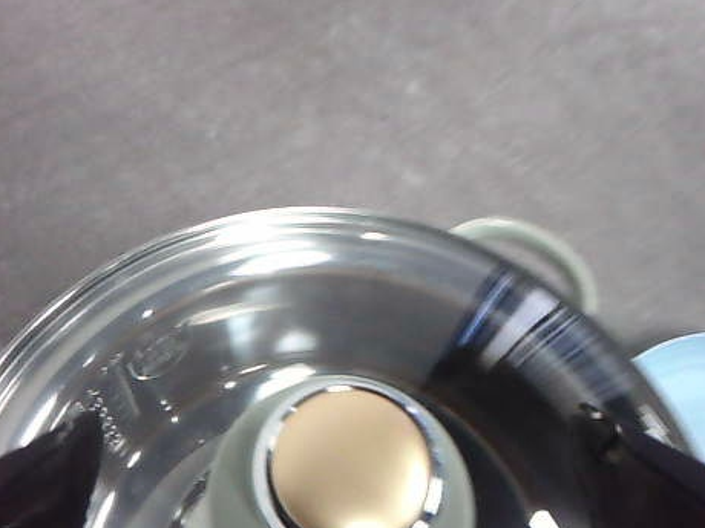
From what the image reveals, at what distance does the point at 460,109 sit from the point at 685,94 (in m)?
0.181

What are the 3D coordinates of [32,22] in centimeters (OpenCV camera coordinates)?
(-24.3, -18.4, 53.5)

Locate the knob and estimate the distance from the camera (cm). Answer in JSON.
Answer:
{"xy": [351, 510], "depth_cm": 16.2}

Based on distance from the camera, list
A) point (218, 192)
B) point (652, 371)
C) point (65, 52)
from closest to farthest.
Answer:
point (652, 371) → point (218, 192) → point (65, 52)

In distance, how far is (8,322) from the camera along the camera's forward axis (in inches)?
15.41

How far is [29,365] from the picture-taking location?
0.234 m

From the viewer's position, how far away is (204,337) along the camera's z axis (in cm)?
27.5

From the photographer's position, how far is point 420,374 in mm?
293

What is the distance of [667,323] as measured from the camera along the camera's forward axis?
430 mm

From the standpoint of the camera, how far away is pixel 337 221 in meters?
0.280

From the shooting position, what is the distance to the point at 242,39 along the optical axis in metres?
0.545

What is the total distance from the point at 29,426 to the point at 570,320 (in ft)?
0.651

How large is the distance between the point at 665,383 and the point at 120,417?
29.6cm

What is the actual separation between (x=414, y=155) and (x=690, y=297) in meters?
0.200

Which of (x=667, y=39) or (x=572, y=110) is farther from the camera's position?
(x=667, y=39)

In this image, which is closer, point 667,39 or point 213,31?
point 213,31

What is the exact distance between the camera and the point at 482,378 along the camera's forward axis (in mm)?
284

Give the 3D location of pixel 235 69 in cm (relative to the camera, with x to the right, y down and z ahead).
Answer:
(-8.7, -14.5, 52.4)
